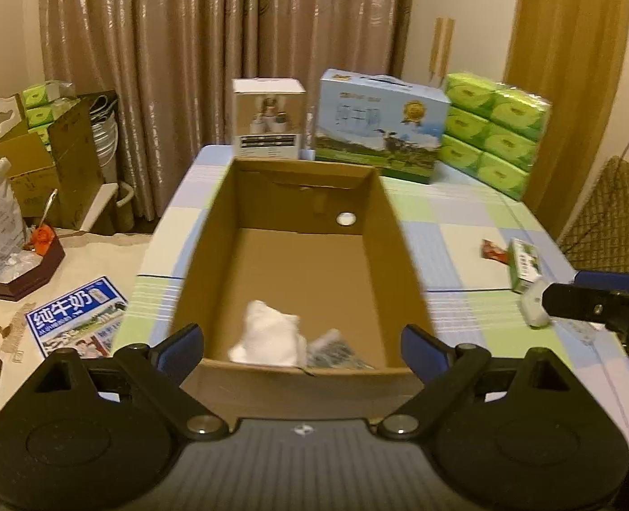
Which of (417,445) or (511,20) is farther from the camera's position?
(511,20)

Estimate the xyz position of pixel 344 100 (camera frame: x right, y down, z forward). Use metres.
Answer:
(0.063, -0.318, 0.640)

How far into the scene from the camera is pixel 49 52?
3.496 feet

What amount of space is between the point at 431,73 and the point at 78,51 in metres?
1.679

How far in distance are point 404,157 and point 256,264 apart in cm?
42.1

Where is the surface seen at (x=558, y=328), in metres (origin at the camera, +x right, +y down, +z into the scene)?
(0.398, 0.121, 0.430)

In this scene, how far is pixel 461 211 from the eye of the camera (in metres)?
0.663

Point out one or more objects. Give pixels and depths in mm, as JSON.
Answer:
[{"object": "blue leaflet", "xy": [78, 316], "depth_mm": 551}, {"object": "blue milk carton case", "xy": [379, 125], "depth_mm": 661}, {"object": "white box", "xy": [268, 118], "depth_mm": 604}, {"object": "dark packet", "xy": [334, 357], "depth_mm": 351}, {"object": "white crumpled cloth", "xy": [269, 334], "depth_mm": 332}, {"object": "open cardboard box", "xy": [203, 249], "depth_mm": 337}]

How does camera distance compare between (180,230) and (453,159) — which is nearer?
(180,230)

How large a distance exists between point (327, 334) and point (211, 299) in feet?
0.461

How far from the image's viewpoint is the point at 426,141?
2.179 ft

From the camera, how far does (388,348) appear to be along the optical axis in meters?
0.380

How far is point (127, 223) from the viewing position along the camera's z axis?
1527 mm

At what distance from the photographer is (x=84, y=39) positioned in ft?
3.621

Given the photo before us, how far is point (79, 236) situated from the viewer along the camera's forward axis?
884 mm

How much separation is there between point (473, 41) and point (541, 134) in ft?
1.354

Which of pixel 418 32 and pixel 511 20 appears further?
pixel 418 32

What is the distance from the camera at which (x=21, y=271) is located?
2.173ft
